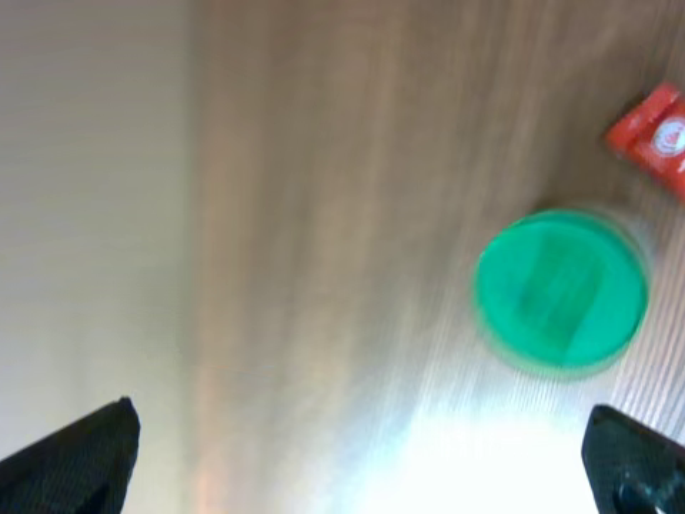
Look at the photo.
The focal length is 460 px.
The depth of pixel (216,469) minus the depth of pixel (531,80) comes out to 23cm.
The depth of pixel (491,407) minus the depth of pixel (632,323) comes out to 13cm.
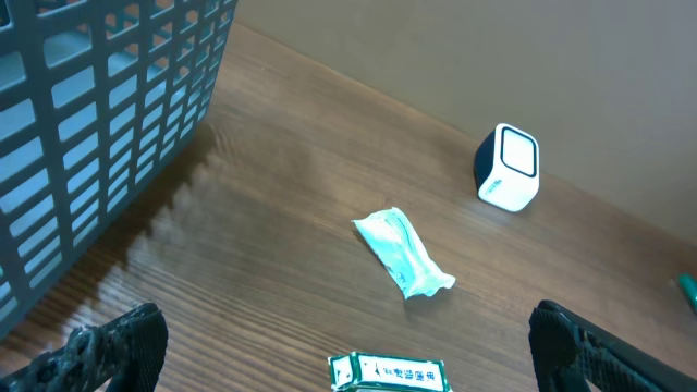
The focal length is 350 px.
The depth of pixel (141,208) minus the depth of pixel (27,33) comes out to 21cm.
